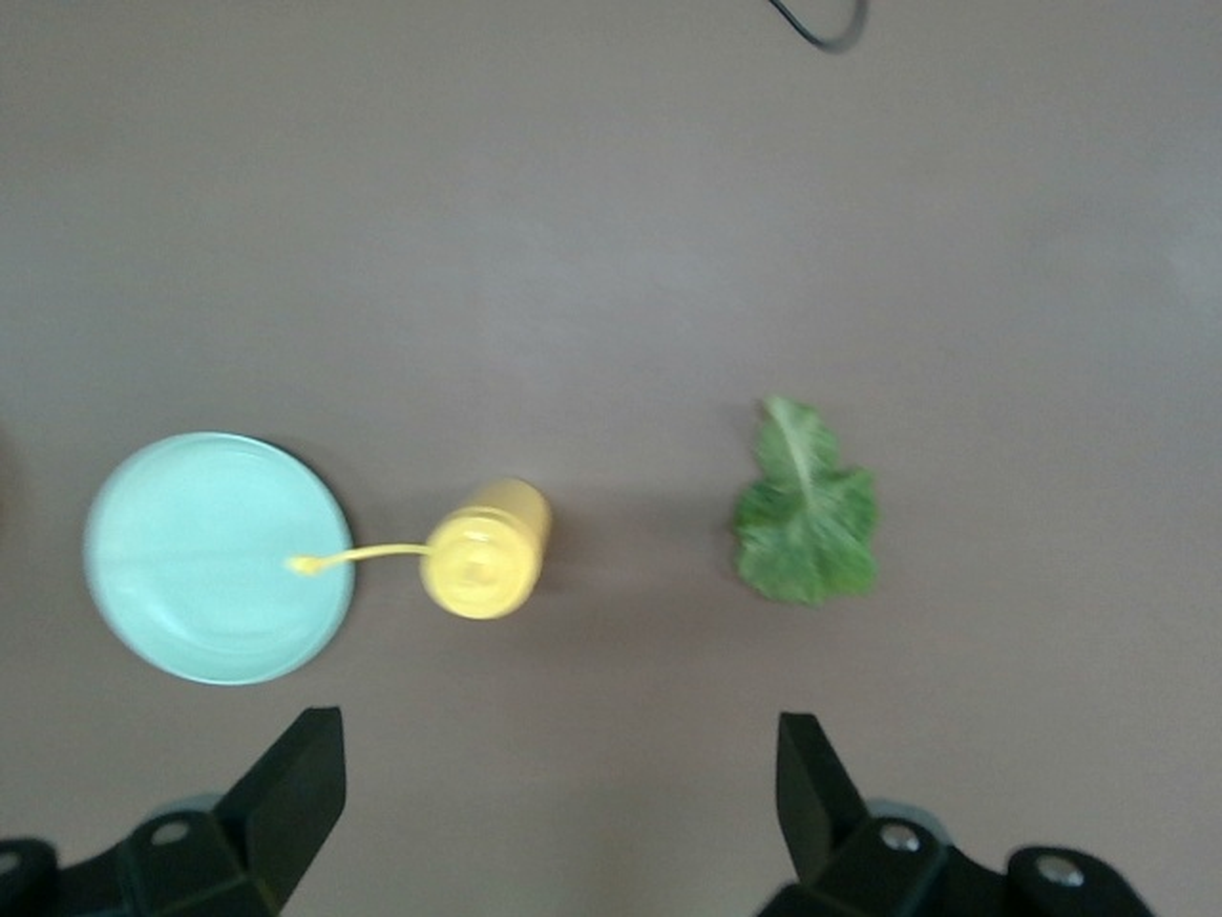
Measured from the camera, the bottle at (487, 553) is 41.8cm away.
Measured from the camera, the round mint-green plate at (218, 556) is 58.2cm away.
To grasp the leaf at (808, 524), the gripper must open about 11.1cm.
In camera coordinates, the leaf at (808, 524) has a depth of 57.7cm.
